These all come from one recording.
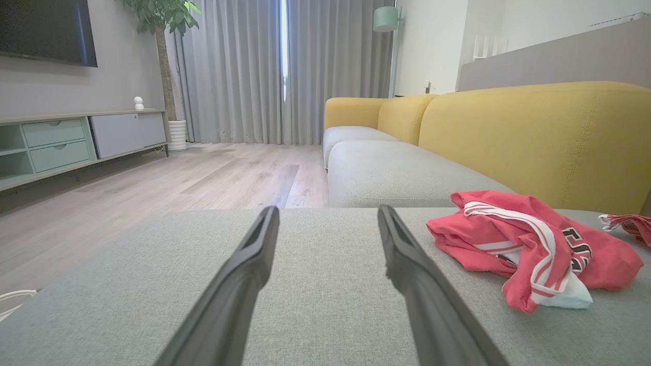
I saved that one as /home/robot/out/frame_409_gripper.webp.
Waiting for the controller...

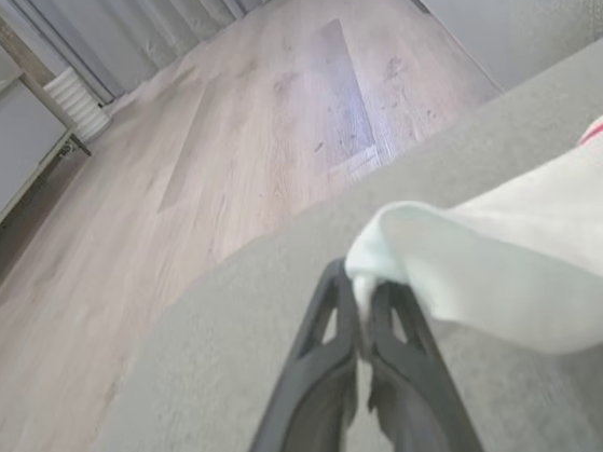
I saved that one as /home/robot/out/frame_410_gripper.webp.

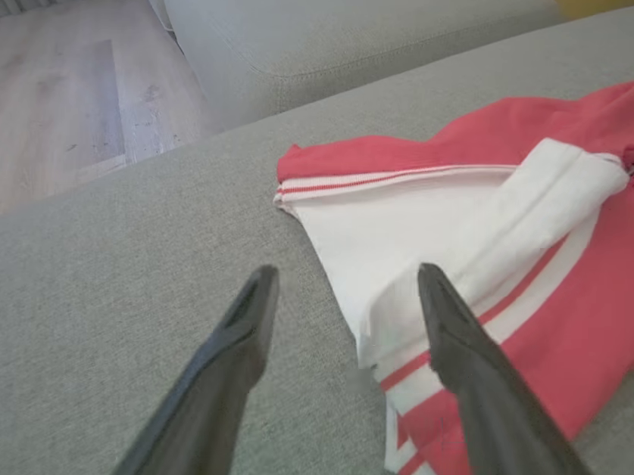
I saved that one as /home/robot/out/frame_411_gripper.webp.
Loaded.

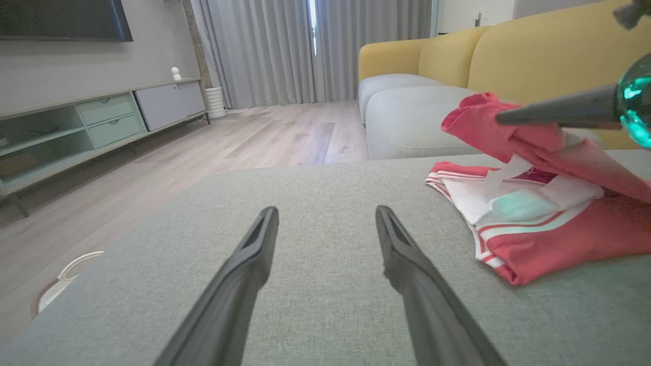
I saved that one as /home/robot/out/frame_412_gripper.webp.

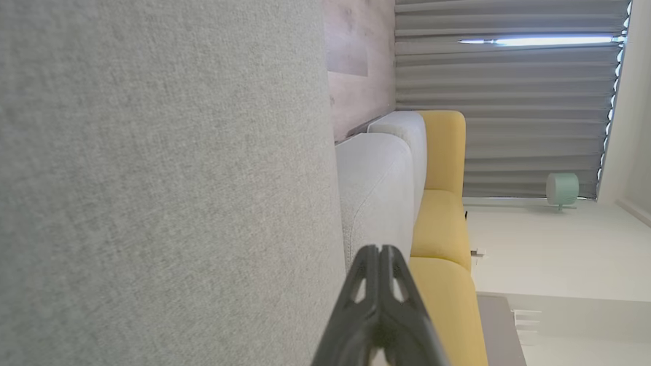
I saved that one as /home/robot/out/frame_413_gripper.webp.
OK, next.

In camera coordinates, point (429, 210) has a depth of 227 centimetres.
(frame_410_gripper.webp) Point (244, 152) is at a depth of 162 centimetres.
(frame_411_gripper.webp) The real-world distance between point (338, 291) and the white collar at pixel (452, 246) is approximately 5 centimetres.
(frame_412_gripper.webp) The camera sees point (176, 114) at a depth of 226 centimetres.
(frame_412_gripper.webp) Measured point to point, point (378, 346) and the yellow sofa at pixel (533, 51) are 122 centimetres apart.
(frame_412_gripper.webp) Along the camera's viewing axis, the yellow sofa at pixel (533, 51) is 89 centimetres out.
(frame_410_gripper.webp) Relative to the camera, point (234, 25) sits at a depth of 332 centimetres.
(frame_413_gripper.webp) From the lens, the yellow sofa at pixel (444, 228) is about 197 centimetres away.
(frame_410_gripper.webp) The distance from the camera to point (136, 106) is 310 centimetres.
